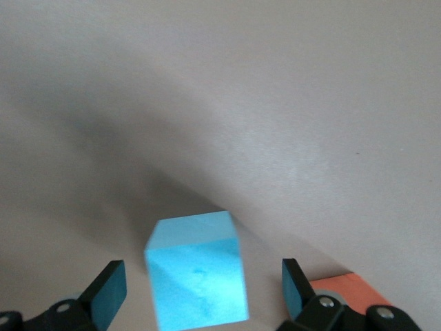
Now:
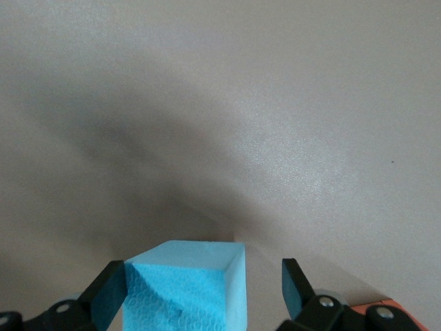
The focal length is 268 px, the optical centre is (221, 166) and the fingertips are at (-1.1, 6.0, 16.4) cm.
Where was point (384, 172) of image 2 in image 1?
[350, 162]
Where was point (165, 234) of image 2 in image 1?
[154, 213]
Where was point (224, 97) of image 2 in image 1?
[213, 92]
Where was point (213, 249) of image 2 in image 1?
[209, 221]
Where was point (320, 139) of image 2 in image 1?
[297, 132]
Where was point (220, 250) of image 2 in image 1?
[216, 221]
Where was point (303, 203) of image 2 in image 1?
[280, 188]
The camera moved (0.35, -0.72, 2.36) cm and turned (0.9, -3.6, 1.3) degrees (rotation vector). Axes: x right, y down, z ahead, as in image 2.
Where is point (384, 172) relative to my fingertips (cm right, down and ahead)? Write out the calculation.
Match in image 1: (350, 162)
Lens distortion: small
With the camera's turn undone = (350, 162) rotated by (-0.9, 3.6, -1.3) degrees = (371, 163)
Shift in x = 371 − 384 = -13 px
Pixels from centre = 371 − 221 = 150 px
Depth = (focal length × move right − pixels from centre × move ahead) / shift = (268 × 0.35 − 150 × 2.36) / (-13) = (93.8 − 354) / (-13) = -260.2 / (-13) = 20.0 cm
Right of the camera = (x − centre x) × depth / focal length = (384 − 221) × 20.0 / 268 = 12.2 cm
Down from the camera = (y − centre y) × depth / focal length = (172 − 166) × 20.0 / 268 = 0.4 cm
From the fingertips = (right, down, depth) − fingertips = (12.2, 0.4, 20.0) − (-1.1, 6.0, 16.4) = (13.3, -5.6, 3.6) cm
If I closed now, would that point be between the fingertips? no
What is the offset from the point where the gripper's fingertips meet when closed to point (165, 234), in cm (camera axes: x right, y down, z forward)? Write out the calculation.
Match in image 1: (154, 213)
Lens distortion: small
With the camera's turn undone = (154, 213) rotated by (-0.9, 3.6, -1.3) degrees = (173, 218)
Shift in y = 218 − 234 = -16 px
Pixels from centre = 218 − 166 = 52 px
Depth = (focal length × move down − pixels from centre × move ahead) / shift = (268 × (-0.72) − 52 × 2.36) / (-16) = (-192.96 − 122.72) / (-16) = -315.68 / (-16) = 19.7 cm
Right of the camera = (x − centre x) × depth / focal length = (165 − 221) × 19.7 / 268 = -4.1 cm
Down from the camera = (y − centre y) × depth / focal length = (234 − 166) × 19.7 / 268 = 5.0 cm
From the fingertips = (right, down, depth) − fingertips = (-4.1, 5.0, 19.7) − (-1.1, 6.0, 16.4) = (-3.0, -1.0, 3.3) cm
If I closed now, would that point be between the fingertips? no
